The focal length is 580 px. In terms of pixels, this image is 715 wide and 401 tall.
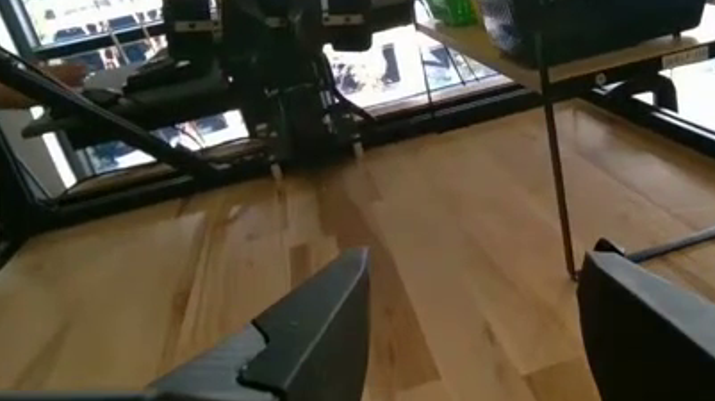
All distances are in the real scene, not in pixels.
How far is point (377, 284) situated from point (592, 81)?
224 mm

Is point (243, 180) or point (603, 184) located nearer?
point (603, 184)

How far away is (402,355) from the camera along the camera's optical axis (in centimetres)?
37.6

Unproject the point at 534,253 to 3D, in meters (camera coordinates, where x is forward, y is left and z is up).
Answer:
(0.447, -0.141, -0.043)

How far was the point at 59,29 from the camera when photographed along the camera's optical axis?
3.806 meters

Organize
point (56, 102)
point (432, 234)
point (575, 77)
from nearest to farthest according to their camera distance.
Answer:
point (575, 77) < point (432, 234) < point (56, 102)

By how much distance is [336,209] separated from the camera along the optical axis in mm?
620

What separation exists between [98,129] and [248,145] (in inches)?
7.79

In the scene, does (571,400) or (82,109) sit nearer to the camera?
(571,400)

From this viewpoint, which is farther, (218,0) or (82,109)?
(82,109)

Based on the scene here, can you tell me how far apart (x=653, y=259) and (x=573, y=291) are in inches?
2.71

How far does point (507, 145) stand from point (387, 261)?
0.270 meters

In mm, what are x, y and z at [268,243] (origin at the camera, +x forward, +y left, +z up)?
(578, 84, -41)

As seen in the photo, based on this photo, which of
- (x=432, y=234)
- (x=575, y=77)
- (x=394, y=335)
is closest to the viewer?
(x=575, y=77)

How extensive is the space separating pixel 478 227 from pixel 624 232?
124mm

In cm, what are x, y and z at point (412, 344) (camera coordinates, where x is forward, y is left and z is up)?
(38.2, -3.7, -9.4)

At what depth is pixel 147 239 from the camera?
26.10 inches

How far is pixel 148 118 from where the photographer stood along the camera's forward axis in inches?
43.60

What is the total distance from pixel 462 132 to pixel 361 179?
16.7 centimetres

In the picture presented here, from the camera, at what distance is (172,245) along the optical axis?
63.1 cm

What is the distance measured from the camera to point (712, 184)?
1.567 ft

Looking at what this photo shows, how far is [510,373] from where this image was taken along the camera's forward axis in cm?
33.5

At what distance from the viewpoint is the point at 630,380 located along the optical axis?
8.1cm
